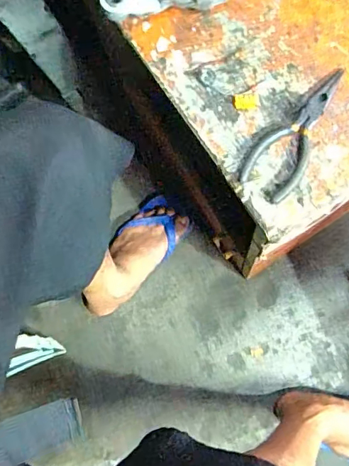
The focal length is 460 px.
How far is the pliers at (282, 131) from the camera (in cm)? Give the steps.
Edges: (327, 75), (275, 204)
Real size across the line of sight ~ 13.2 cm
Size in the image = sqrt((327 - 275)**2 + (204 - 75)**2) = 139 px
Depth = focal length * real size / size in the image = 460 * 13.2 / 139 = 43.7 cm
